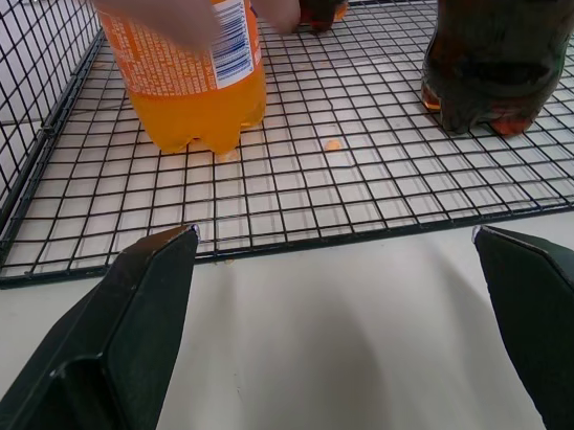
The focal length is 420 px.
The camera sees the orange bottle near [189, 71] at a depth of 17 centimeters.
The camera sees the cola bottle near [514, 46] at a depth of 17 centimeters.
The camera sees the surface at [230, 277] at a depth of 15 centimeters.
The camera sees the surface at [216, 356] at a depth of 13 centimeters.
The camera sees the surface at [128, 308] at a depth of 7 centimeters.
